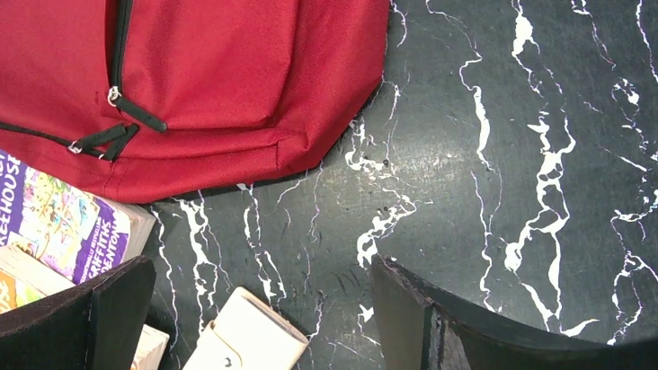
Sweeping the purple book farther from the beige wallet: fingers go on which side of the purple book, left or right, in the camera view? right
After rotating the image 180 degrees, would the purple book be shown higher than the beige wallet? no
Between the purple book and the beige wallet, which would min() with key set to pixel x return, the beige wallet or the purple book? the purple book
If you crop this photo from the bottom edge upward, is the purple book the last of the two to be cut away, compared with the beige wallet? yes
